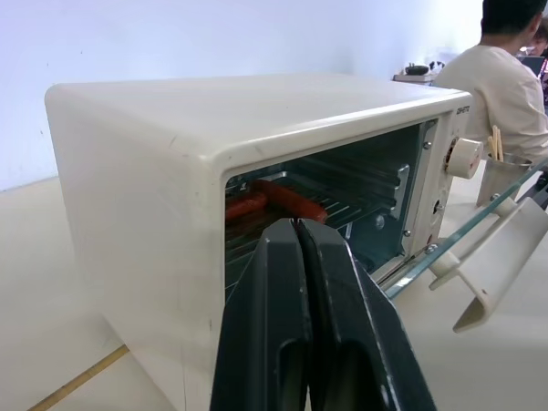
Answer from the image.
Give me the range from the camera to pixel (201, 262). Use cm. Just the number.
14
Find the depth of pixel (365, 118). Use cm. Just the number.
20
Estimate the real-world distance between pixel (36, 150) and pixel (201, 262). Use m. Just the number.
0.49
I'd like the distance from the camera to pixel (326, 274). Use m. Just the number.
0.07
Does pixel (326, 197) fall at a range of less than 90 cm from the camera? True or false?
True
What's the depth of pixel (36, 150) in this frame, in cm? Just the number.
51
